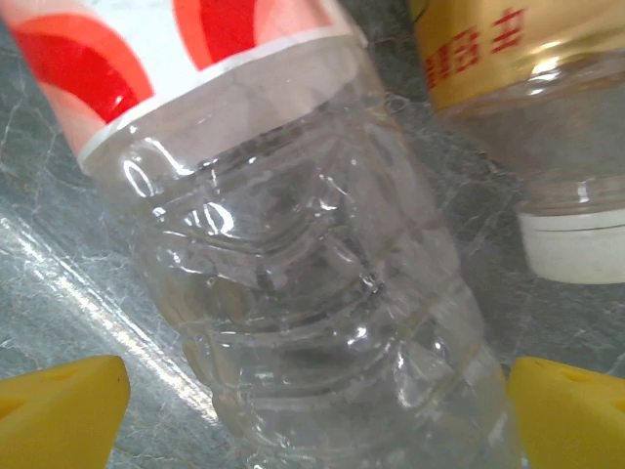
Find the depth of the grey veined counter seen at x=59, y=274. (in centimeters) Format: JSON
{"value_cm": 13}
How much extra depth does the ribbed bottle seen at x=322, y=293 have over the gold-labelled bottle seen at x=547, y=127 (centimeters)? Format: JSON
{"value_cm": 3}
In this picture, how far from the camera is the surface at x=283, y=272 (centimeters)? Format: JSON
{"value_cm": 11}
I need to know if the surface at x=295, y=364 is closer than 5 centimetres to the camera. Format: JSON
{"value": false}
Let me know how far beyond the surface at x=586, y=213 the surface at x=477, y=264 sits along the viewing direction. (in centimeters) Format: JSON
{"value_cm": 5}
